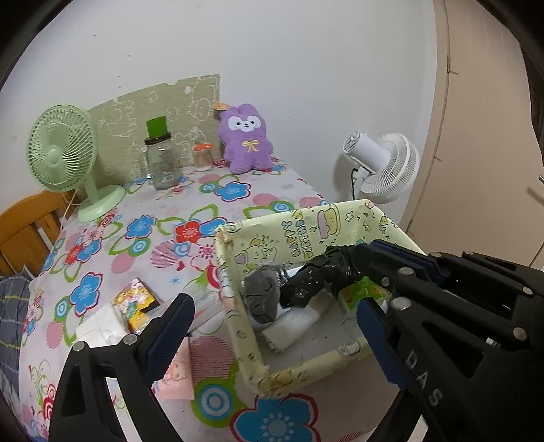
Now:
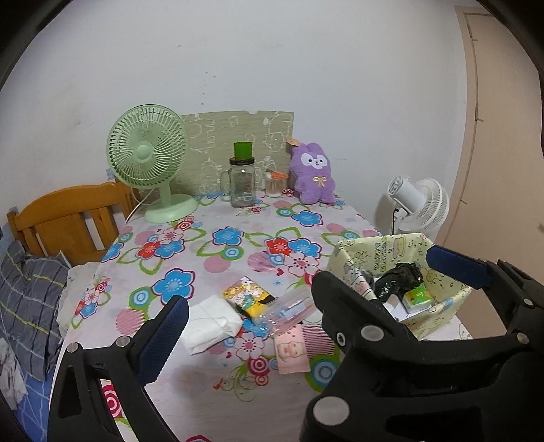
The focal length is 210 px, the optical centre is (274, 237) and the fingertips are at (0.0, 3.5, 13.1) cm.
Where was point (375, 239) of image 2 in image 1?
[282, 217]
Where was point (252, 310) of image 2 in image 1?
[133, 321]
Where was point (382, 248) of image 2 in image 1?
[297, 227]
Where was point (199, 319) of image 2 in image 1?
[91, 332]
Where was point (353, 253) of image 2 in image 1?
[247, 241]
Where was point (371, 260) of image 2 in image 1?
[283, 246]
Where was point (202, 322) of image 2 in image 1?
[92, 335]
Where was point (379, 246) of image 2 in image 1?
[290, 225]
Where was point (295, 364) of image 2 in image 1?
[177, 389]
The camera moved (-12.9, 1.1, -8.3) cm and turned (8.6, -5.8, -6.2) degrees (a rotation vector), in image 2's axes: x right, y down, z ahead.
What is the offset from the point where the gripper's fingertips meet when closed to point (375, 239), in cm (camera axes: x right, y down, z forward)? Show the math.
In image 1: (282, 217)
Lens distortion: too large to triangulate
Depth ≈ 30.2 cm
Right of the camera ≈ 15.9 cm
Down from the camera ≈ 0.3 cm
From the fingertips = (right, down, depth) − fingertips = (15.9, 0.3, 30.2) − (0.0, 3.5, 13.1) = (15.9, -3.2, 17.1) cm
Between the fingers? no
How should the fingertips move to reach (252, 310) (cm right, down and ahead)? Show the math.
In image 1: (133, 321)
Lens distortion: too large to triangulate
Depth ≈ 27.8 cm
Right of the camera ≈ -3.0 cm
Down from the camera ≈ 10.0 cm
From the fingertips = (right, down, depth) − fingertips = (-3.0, 10.0, 27.8) − (0.0, 3.5, 13.1) = (-3.0, 6.5, 14.7) cm
Between the fingers? no
